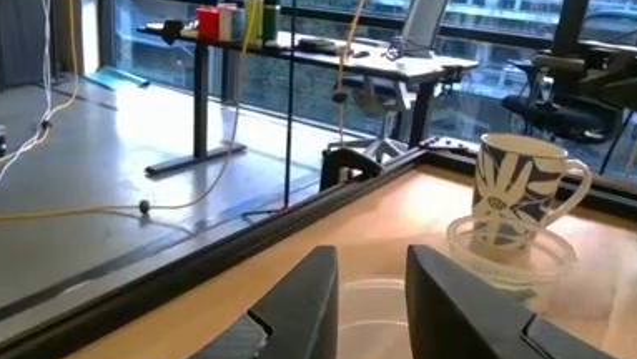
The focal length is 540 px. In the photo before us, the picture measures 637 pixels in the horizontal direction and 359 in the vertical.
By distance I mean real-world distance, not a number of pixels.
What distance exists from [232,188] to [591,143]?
181.5cm

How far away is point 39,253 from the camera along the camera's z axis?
206.6cm

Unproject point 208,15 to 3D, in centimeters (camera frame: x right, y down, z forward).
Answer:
(-51.0, -75.8, 247.5)

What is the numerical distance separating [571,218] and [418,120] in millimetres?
1860

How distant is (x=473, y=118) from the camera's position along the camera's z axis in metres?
3.571

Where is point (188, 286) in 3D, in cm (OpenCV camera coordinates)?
(-10.6, 8.7, 43.6)

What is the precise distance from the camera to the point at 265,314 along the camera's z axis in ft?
0.242

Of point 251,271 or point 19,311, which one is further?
point 19,311

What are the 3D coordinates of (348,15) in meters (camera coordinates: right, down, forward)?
(0.203, -1.127, 3.702)

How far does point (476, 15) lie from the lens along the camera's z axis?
3.424 meters

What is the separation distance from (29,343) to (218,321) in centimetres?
12.7

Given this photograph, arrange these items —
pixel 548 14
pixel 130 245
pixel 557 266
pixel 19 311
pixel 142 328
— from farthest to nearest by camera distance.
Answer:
pixel 548 14, pixel 130 245, pixel 19 311, pixel 557 266, pixel 142 328

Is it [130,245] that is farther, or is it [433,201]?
[130,245]

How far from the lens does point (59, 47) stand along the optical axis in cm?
442.6

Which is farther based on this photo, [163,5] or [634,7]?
[163,5]

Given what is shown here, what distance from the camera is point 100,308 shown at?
0.376 meters

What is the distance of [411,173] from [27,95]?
420.0 centimetres

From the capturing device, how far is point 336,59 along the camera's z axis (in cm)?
218.7

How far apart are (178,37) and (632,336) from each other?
2.426 m

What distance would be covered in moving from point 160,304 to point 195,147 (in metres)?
2.913

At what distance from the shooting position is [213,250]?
467 millimetres

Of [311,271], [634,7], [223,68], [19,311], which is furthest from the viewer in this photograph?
[223,68]

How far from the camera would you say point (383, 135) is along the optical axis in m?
3.314
